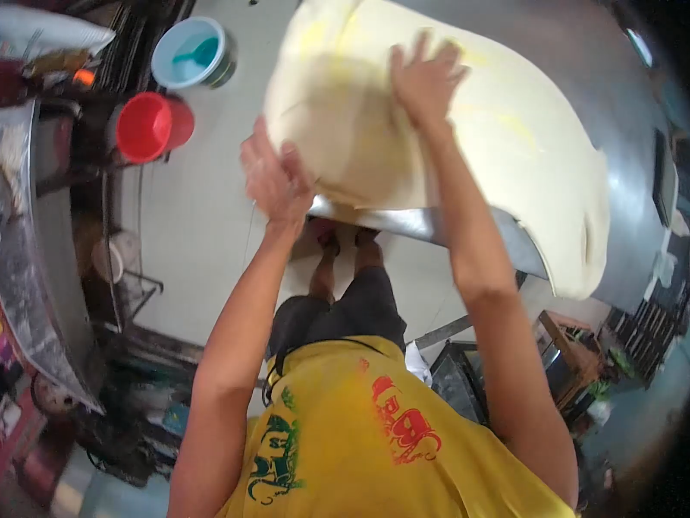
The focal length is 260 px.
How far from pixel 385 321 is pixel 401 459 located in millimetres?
448

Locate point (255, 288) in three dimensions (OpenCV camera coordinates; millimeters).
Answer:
(-105, 35, 300)

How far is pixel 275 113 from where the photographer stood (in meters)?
0.296

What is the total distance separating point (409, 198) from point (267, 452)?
14.75 inches

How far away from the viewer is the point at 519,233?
1.497ft

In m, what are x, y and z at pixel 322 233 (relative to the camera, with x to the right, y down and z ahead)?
(-0.108, -0.122, 1.280)

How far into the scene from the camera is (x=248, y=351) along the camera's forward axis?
0.871ft

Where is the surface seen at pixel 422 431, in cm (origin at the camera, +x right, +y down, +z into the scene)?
(7.5, 15.2, 19.3)

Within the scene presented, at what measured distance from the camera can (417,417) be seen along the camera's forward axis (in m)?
0.211

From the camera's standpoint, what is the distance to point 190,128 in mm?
1000

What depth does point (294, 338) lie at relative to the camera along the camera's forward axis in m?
0.645

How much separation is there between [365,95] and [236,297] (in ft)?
1.058

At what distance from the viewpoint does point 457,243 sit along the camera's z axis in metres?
0.310

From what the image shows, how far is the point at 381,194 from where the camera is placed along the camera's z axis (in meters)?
0.374

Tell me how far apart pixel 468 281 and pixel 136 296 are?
70.18 inches

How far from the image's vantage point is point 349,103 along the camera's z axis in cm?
31.9

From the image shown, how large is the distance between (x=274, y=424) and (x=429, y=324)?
159.2 cm
